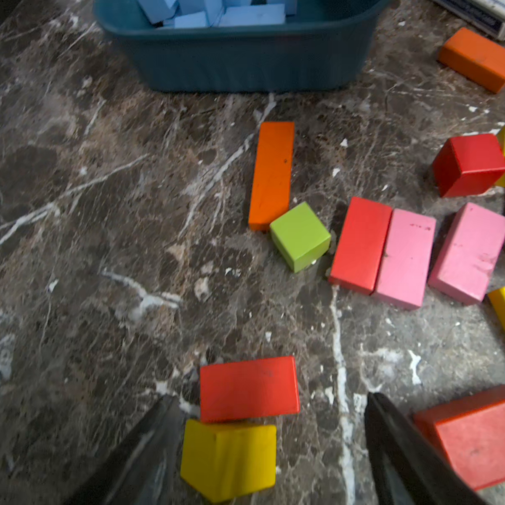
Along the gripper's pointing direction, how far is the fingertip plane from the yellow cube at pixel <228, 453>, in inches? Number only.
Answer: 1.0
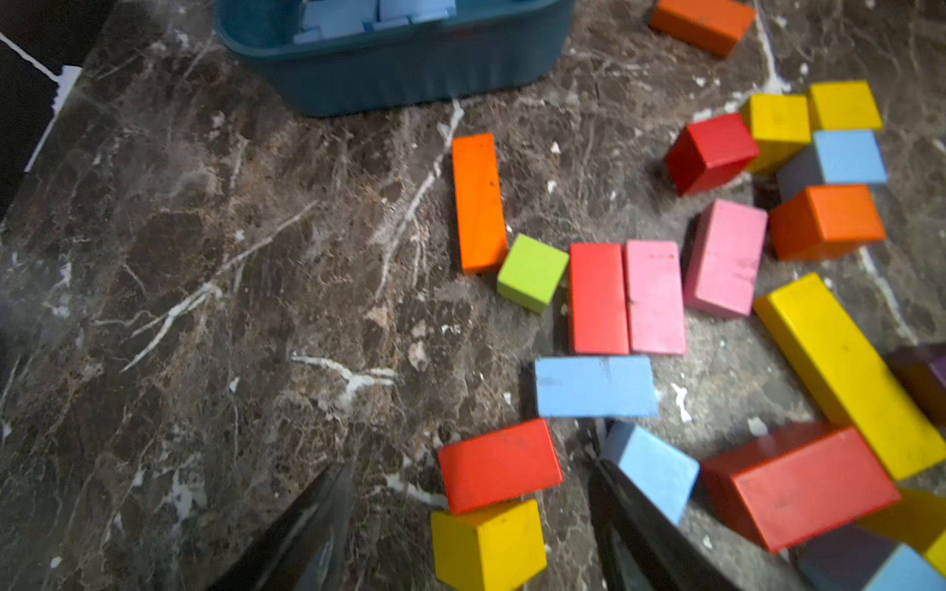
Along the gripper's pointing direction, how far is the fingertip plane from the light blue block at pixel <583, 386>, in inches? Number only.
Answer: 2.8
